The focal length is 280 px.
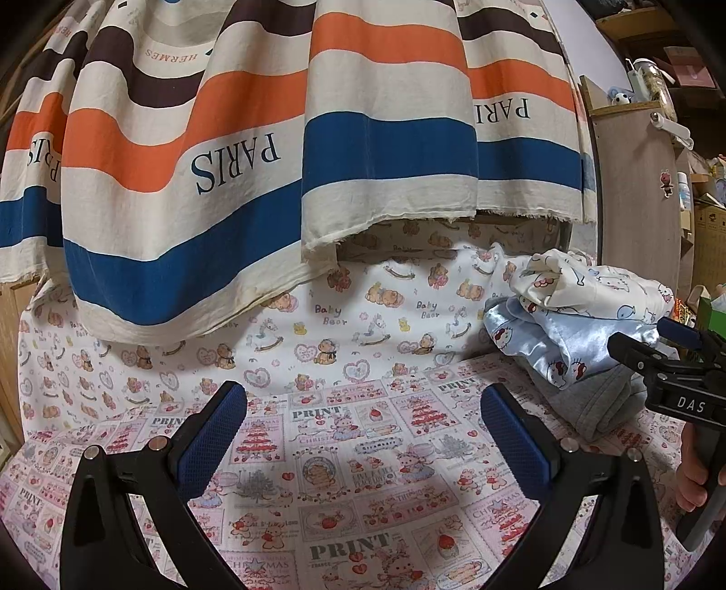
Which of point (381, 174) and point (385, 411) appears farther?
point (385, 411)

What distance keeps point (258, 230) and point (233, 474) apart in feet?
0.788

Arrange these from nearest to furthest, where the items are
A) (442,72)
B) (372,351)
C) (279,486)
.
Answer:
(279,486), (442,72), (372,351)

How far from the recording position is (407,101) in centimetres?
23.0

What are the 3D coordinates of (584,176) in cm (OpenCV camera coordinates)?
(37.4, -21.1, 31.8)

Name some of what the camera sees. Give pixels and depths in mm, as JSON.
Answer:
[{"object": "sheet", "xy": [344, 435], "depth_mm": 246}, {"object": "curtain", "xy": [272, 135], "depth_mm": 255}]

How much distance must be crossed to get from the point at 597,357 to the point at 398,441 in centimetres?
20.8

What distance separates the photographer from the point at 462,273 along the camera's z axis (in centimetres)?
35.9

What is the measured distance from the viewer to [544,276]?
243 millimetres

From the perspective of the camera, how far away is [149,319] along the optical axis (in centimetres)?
20.1

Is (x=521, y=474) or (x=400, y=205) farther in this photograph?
(x=400, y=205)

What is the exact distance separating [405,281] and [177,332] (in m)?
0.266

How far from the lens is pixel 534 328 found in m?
0.245

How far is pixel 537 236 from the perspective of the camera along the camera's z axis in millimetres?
450

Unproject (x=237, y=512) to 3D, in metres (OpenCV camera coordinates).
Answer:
(-0.092, 0.156, 0.149)

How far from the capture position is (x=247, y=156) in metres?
0.236

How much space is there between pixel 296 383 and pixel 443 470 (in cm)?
21.3

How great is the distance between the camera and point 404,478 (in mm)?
190
